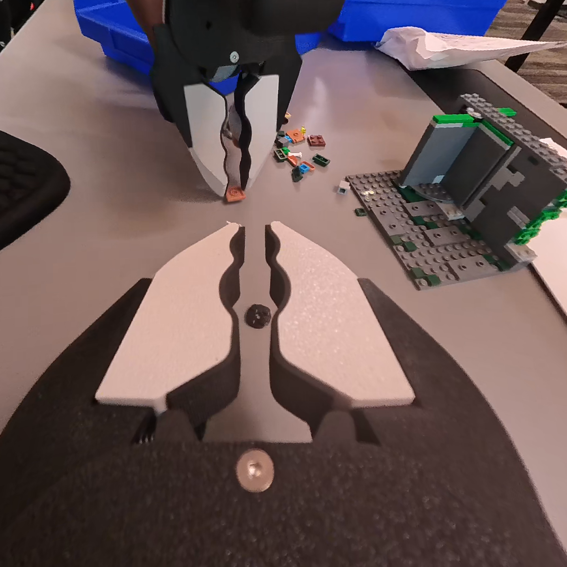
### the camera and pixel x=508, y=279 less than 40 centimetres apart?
Yes

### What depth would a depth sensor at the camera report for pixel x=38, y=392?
6.3 centimetres

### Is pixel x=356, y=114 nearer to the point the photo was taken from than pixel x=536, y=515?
No

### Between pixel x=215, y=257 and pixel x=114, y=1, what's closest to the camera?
Pixel x=215, y=257

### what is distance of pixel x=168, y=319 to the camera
8.0 centimetres

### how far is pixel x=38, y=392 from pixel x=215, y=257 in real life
5.6 centimetres

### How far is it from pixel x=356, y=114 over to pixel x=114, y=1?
34.1 centimetres

